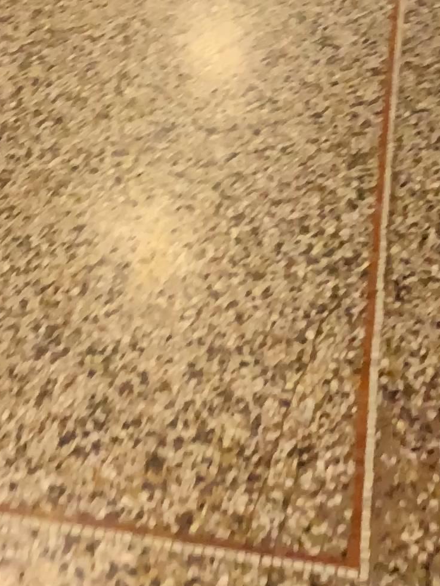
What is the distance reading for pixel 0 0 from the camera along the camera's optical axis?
2.82 m

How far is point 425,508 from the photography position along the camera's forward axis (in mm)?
1543

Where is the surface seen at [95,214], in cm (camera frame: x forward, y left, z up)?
(208, 28, 17)

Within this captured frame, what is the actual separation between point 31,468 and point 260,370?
0.44m

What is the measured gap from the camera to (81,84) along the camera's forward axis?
2.45 m

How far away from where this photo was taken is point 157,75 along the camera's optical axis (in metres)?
2.45

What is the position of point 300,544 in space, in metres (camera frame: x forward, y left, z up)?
(1.51, -0.12, -0.38)

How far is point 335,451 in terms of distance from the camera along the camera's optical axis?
1625 millimetres

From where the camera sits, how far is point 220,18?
2.64m

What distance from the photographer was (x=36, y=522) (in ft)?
5.12

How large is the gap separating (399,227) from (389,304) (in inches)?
8.5

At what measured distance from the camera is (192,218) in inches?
80.7

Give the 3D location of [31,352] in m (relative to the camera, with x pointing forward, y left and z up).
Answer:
(1.82, 0.36, -0.12)

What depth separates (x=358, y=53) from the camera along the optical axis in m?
2.46
